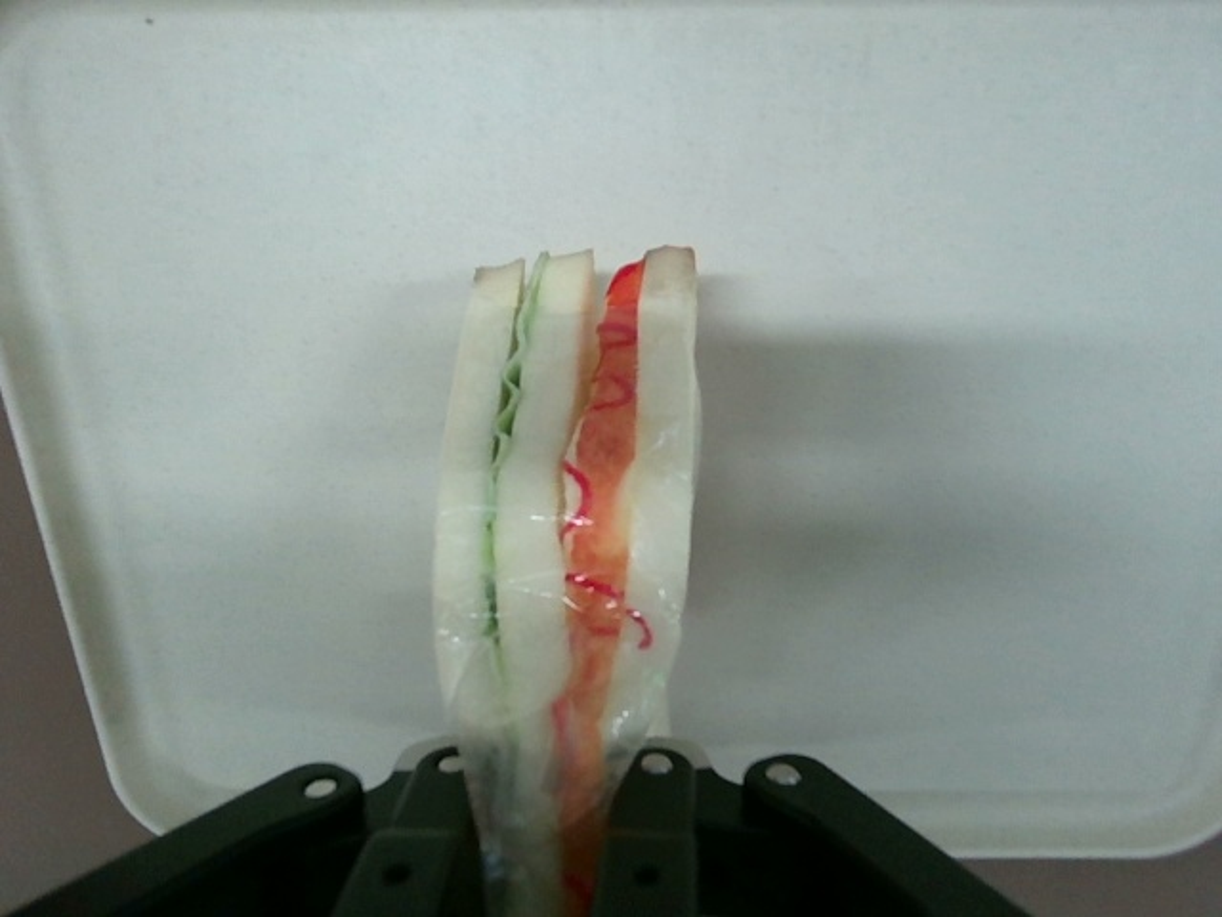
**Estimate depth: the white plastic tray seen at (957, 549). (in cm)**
22.4 cm or so.

